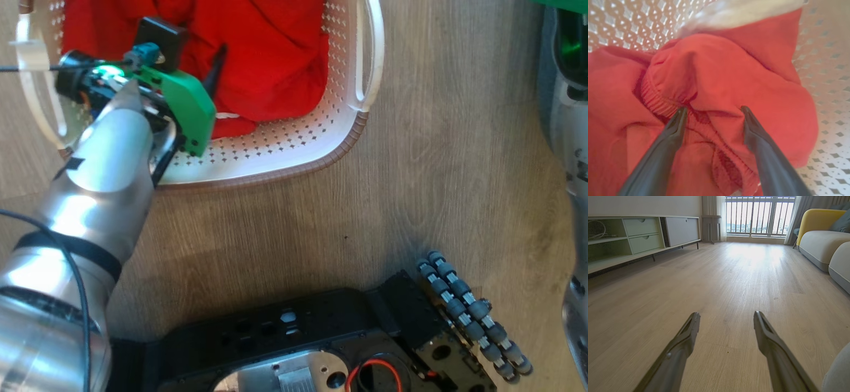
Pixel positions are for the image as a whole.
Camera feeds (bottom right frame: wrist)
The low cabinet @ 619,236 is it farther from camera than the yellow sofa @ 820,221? No.
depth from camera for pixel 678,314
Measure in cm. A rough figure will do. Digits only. 78
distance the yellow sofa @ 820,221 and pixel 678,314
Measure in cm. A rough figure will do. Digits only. 249
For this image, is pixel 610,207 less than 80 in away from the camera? Yes.
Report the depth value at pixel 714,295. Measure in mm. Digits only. 971
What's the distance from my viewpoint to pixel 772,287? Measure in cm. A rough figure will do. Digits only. 105
